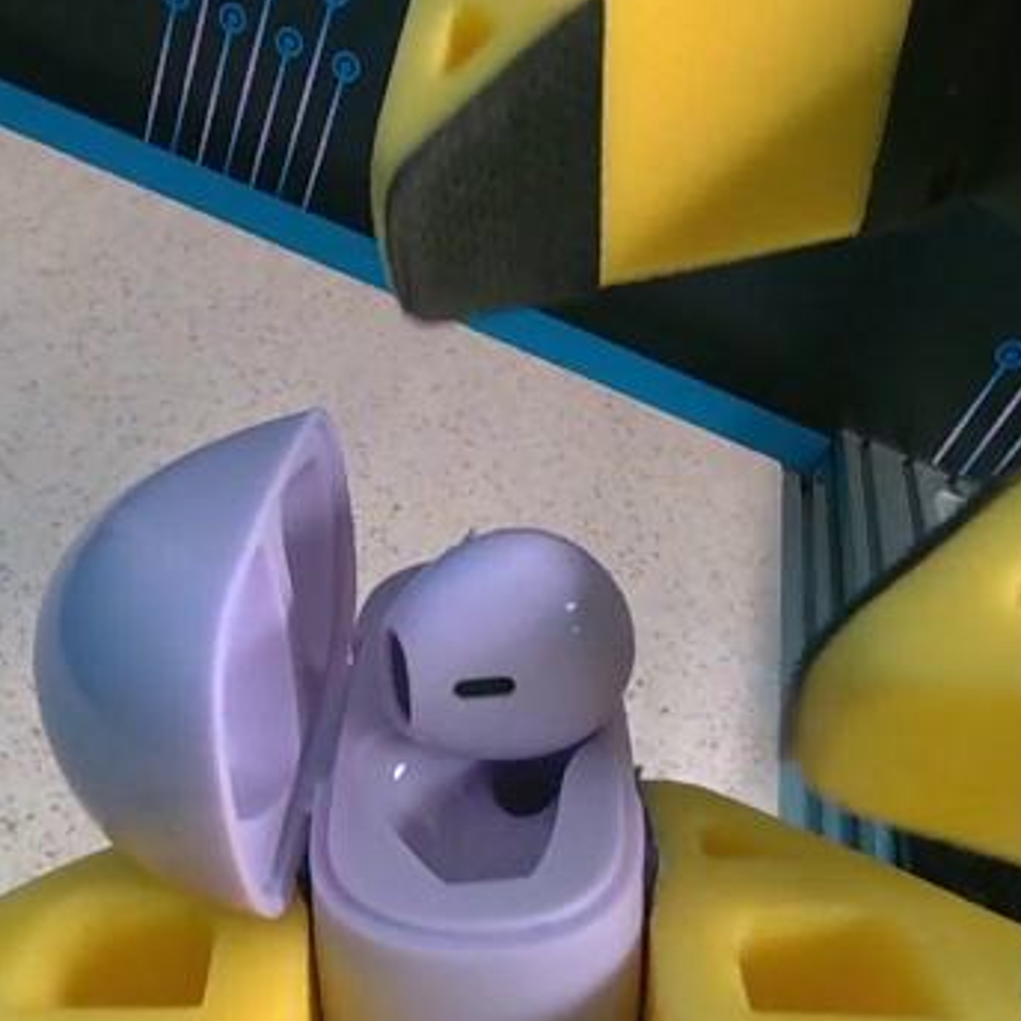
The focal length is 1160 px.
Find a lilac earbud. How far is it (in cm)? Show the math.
Pixel: (511, 633)
Endpoints: (434, 747), (587, 553)
Size in pixels = √((587 - 434)² + (747 - 553)²) = 247 px
True size ≈ 1.7 cm
Distance from the camera = focal length · true size / size in pixels = 1160 · 1.7 / 247 = 8.0 cm
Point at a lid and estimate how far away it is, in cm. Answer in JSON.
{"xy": [203, 606], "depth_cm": 6.4}
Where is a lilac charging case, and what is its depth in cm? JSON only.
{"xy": [227, 737], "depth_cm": 6.1}
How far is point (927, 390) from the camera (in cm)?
69.7
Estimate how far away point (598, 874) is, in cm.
6.5
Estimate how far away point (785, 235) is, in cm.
11.8
